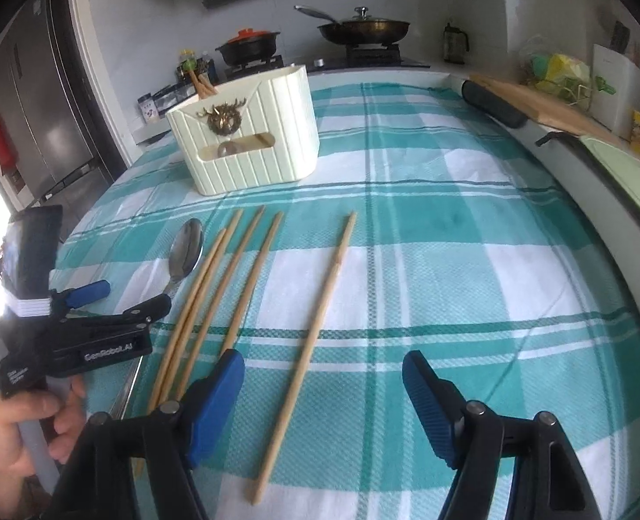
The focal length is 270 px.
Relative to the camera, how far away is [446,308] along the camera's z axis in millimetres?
163

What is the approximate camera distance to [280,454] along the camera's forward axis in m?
0.117

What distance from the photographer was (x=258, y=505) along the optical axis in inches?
3.76

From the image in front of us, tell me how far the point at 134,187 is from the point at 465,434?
595 millimetres

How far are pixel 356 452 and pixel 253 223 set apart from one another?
21.4 cm

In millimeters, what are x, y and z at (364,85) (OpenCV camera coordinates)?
(115, -464, 600)

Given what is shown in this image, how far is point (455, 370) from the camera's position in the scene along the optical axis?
0.134 m

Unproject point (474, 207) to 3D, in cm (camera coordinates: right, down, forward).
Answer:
(15.0, -5.4, 22.9)

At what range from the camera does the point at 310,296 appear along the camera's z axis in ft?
0.622

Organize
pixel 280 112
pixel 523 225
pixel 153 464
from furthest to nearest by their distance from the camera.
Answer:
pixel 280 112 → pixel 523 225 → pixel 153 464

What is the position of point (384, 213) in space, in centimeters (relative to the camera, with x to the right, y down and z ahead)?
(5.8, -4.3, 24.0)

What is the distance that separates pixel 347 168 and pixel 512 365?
0.866 feet

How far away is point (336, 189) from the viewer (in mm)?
279

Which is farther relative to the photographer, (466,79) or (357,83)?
(357,83)

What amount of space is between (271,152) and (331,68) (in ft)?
1.983

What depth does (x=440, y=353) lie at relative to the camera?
144 mm

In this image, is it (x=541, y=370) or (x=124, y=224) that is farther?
(x=124, y=224)

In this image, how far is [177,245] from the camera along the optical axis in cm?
23.2

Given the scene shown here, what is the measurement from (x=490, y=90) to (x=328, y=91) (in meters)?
0.406

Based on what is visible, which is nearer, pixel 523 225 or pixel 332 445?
pixel 332 445

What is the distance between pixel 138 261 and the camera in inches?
10.21

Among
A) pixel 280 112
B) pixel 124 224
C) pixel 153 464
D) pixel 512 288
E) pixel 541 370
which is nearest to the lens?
pixel 153 464

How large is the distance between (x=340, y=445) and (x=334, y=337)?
2.67 inches
